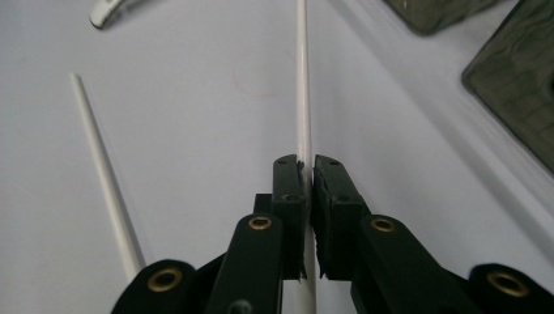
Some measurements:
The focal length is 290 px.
Question: Is point (35, 15) less than 30cm from the camera? Answer yes or no.
Answer: Yes

Question: What's the depth to point (38, 198)? Give it in centimeters. A rough figure will do.
Answer: I'd estimate 15cm.

Question: What depth would a depth sensor at the camera report for point (516, 165)? Give it in centimeters. A rough figure will do.
Answer: Looks like 14cm.

Question: Which of point (357, 22) and point (284, 141) is at the front, depth-wise?
Answer: Point (284, 141), I think.

Question: For this image, is point (493, 178) less than 30cm away from the camera? Answer yes or no.
Answer: Yes

